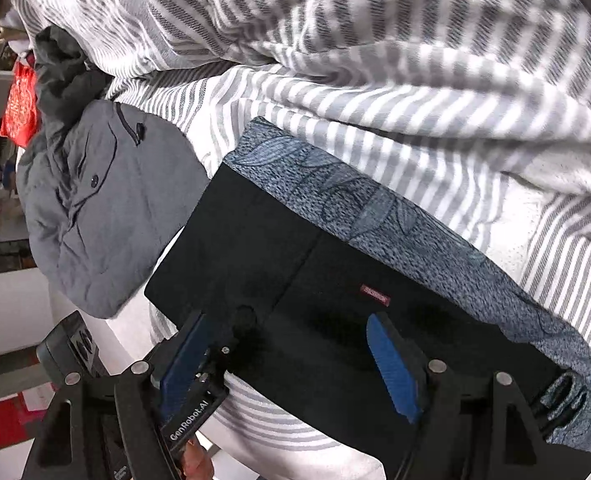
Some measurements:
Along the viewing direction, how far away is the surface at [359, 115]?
The surface at [359, 115] has a depth from the camera of 157 millimeters.

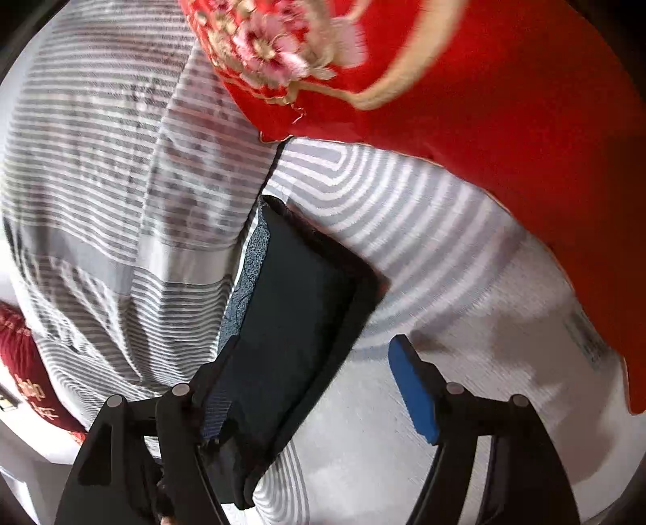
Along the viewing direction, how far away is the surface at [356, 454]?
The surface at [356, 454] has a depth from the camera of 153 millimeters.

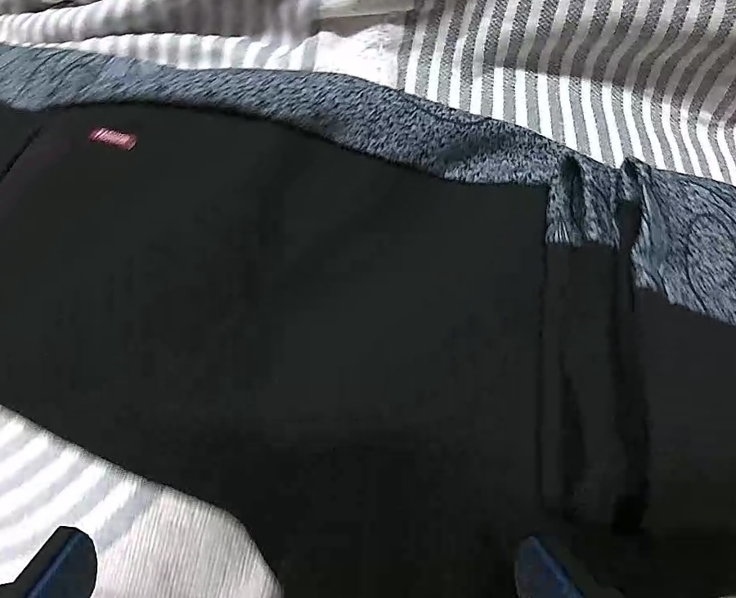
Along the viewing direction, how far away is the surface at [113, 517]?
The surface at [113, 517] has a depth from the camera of 164 millimeters.

